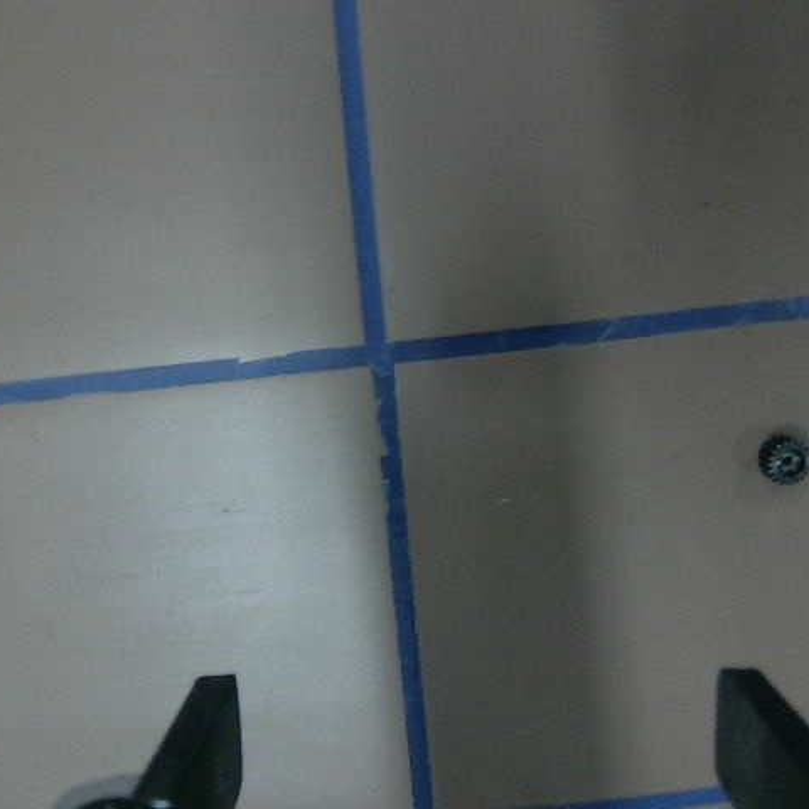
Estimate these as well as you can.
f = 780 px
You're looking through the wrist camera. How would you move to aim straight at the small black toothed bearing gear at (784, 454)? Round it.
Right: 6 in / up: 1 in.

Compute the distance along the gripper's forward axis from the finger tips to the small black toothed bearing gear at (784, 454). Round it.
Approx. 8 in.

